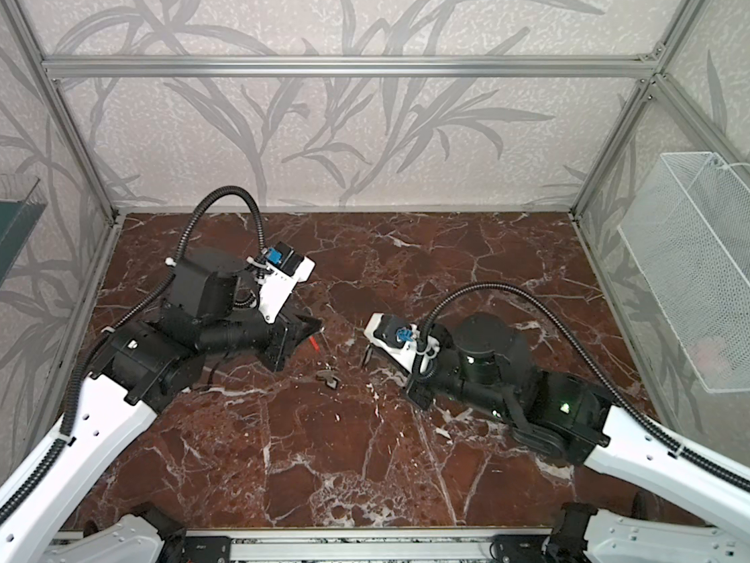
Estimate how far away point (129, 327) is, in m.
0.491
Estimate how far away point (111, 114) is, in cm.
107.4
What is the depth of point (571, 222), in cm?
124.6
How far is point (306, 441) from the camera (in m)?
0.877
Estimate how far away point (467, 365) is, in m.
0.522
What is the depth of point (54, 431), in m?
0.435
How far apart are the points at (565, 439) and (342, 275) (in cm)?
67.1
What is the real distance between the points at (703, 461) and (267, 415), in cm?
64.9
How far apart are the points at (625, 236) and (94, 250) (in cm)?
117.5
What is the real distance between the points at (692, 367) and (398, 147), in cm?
70.0
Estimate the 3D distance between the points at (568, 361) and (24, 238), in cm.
99.6
